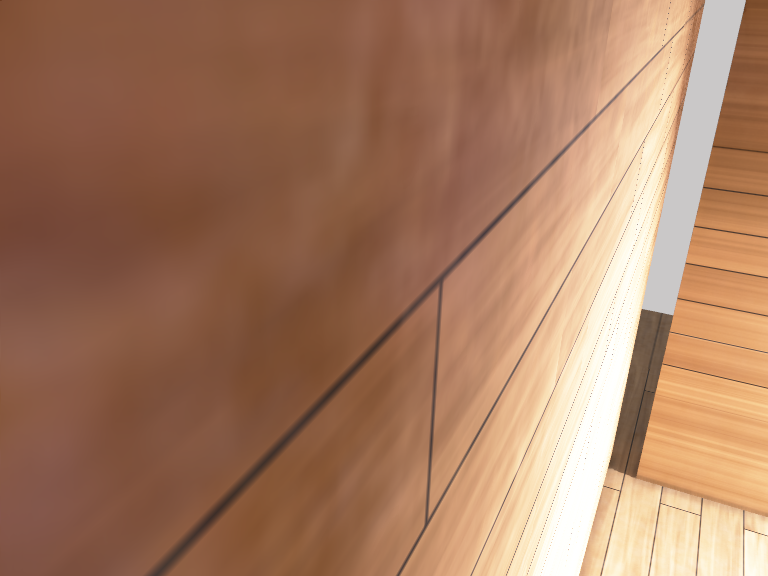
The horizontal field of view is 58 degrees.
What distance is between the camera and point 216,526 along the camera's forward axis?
14.4 cm

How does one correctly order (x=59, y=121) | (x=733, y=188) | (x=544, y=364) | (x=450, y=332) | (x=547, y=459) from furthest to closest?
(x=733, y=188) → (x=547, y=459) → (x=544, y=364) → (x=450, y=332) → (x=59, y=121)

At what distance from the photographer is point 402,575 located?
283 mm

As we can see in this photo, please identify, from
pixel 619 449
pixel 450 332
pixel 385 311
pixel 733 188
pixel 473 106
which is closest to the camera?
pixel 385 311

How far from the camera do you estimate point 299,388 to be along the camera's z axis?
0.544ft

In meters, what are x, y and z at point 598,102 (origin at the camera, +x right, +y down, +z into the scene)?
(0.158, -0.136, 0.505)

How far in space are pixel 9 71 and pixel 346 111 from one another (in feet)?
0.284

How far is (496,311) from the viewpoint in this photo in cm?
34.1

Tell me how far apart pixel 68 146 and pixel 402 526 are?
0.216 m

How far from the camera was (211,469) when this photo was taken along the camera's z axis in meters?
0.138

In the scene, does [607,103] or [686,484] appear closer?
[607,103]

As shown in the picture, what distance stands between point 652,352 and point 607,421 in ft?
5.571

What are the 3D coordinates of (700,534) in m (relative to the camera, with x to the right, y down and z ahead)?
(1.023, 0.797, 2.221)

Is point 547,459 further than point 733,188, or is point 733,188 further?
point 733,188

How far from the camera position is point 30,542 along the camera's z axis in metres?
0.099

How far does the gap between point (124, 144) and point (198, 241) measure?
24mm

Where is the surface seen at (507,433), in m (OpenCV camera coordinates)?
(0.079, 0.093, 0.441)

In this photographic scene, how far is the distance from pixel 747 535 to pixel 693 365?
1.907 ft

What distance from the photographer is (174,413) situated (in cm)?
12.3

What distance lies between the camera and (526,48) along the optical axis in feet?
0.956

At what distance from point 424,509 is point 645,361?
3127mm

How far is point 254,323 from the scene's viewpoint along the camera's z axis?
14.2 cm

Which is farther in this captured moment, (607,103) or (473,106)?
(607,103)
